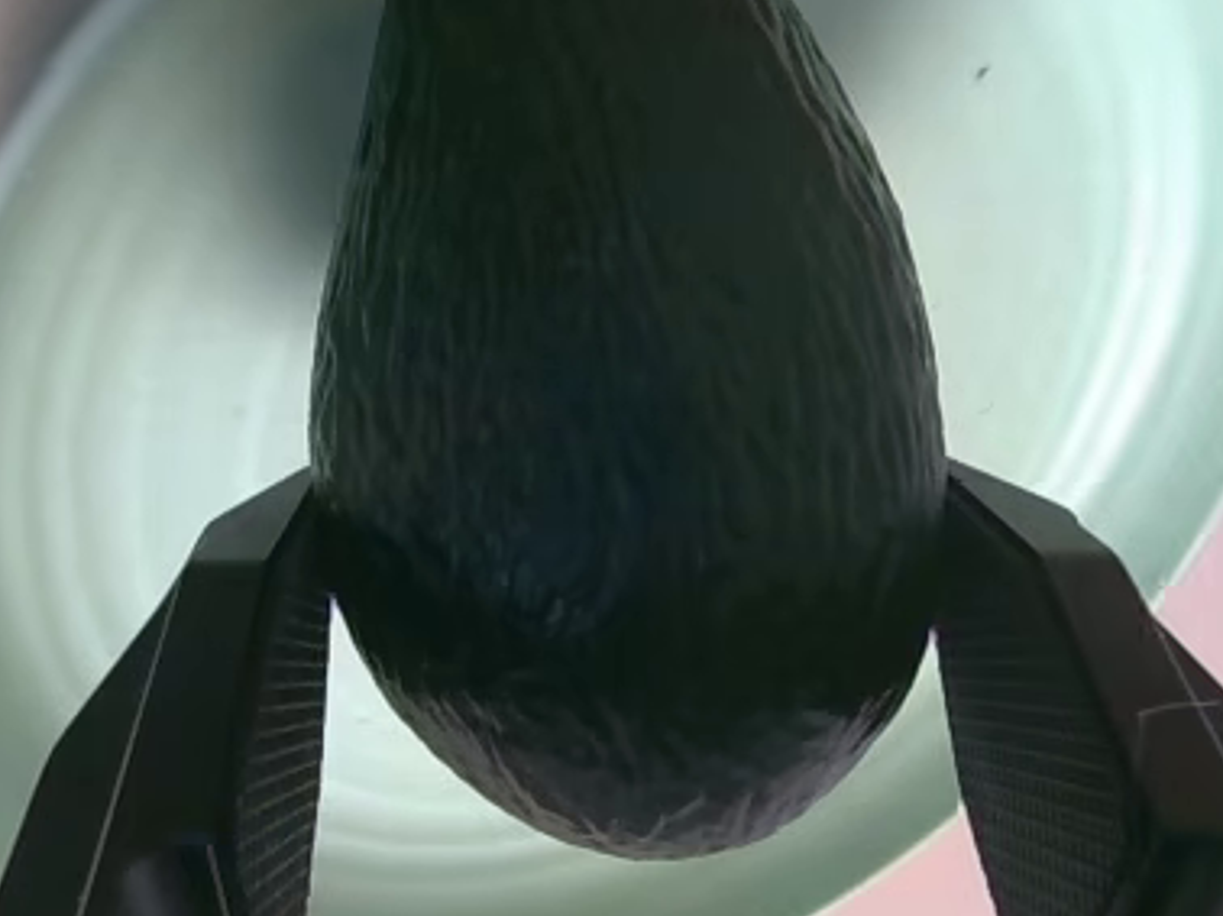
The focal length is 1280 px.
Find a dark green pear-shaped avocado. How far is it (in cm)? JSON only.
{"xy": [632, 448], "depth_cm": 9.4}
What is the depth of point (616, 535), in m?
0.095
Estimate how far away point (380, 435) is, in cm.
10.2
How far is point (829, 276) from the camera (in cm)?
9.6
